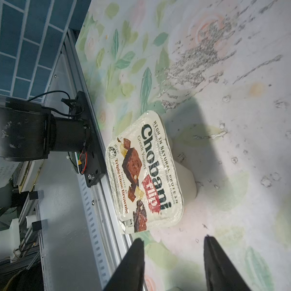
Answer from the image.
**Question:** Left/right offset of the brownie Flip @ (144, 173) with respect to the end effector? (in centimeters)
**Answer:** Left 2.8 centimeters.

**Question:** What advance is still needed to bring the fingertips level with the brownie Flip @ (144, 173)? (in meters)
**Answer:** 0.082 meters.

